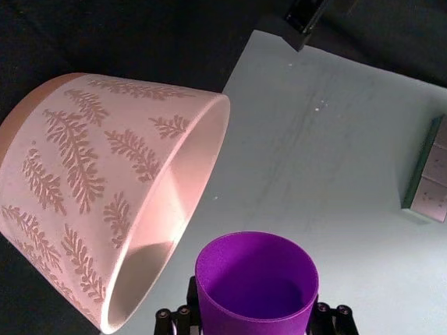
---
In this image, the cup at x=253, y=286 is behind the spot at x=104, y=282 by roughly 0.05 m.
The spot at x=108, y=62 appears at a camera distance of 0.18 m.
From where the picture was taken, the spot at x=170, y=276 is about 0.74 m away.
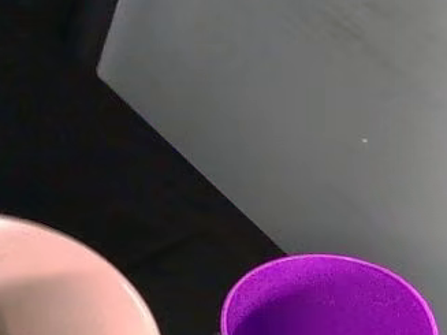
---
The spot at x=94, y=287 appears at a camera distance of 0.27 m.
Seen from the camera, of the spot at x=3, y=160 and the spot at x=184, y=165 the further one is the spot at x=184, y=165.
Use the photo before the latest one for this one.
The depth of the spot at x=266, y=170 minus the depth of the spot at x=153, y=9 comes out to 0.57 m.
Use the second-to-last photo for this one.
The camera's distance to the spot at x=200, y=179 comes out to 0.23 m.
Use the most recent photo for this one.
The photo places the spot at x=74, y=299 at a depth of 0.27 m.
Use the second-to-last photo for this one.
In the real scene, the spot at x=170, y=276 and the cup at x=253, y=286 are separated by 0.63 m, point to point.
